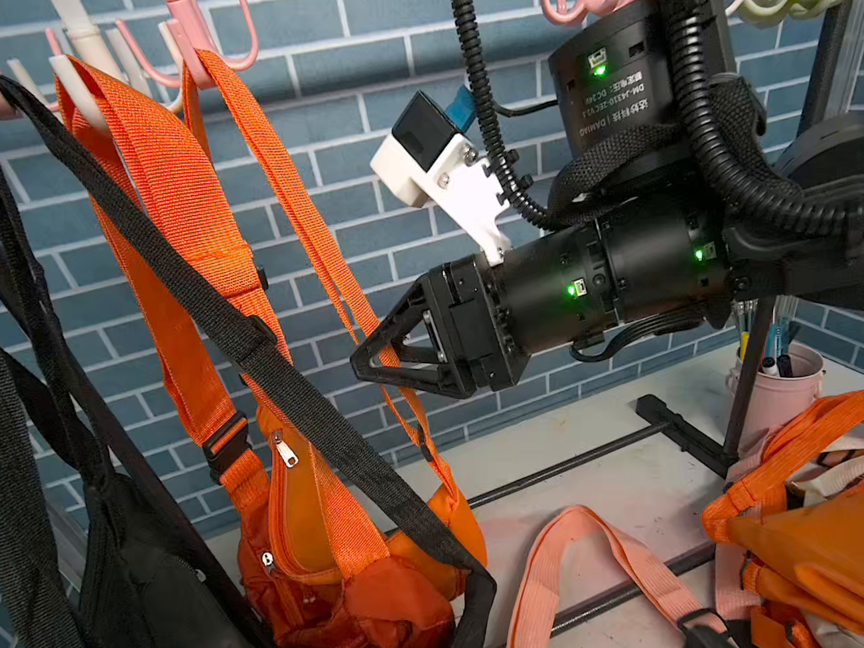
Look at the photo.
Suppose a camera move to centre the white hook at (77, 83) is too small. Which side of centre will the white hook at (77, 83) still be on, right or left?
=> Left.
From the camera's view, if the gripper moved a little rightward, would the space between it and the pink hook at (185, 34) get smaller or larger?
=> Larger.
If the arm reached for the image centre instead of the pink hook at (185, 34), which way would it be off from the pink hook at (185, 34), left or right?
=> Right.
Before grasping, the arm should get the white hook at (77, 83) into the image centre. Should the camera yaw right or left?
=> Left.
